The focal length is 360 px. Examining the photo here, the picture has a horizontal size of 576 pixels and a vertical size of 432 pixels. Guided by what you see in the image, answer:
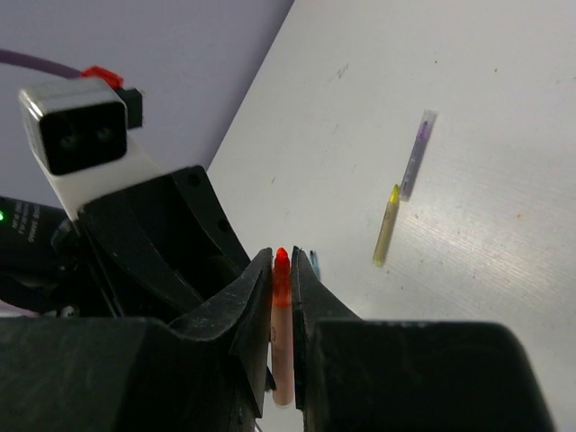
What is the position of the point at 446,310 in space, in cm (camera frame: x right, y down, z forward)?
(16.1, 10.3, 37.4)

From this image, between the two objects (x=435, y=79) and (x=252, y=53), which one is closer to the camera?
(x=435, y=79)

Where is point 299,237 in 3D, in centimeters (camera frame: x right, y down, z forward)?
(0.6, 3.5, 54.6)

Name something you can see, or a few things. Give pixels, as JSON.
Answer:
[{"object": "pink-red pen", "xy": [283, 315]}]

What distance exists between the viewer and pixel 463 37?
0.456m

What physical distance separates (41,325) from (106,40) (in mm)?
725

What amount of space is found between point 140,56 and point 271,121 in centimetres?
26.9

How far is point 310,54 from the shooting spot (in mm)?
661

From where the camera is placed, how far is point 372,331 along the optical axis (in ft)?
0.113

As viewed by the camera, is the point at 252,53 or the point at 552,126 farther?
the point at 252,53

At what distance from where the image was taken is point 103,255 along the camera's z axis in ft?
0.578

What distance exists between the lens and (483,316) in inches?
13.75

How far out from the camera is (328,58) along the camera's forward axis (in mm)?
624

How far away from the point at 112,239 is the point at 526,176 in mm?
381

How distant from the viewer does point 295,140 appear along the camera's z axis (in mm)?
617

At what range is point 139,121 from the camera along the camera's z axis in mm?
201

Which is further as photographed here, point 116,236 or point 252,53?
point 252,53

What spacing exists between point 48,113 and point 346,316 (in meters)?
0.165
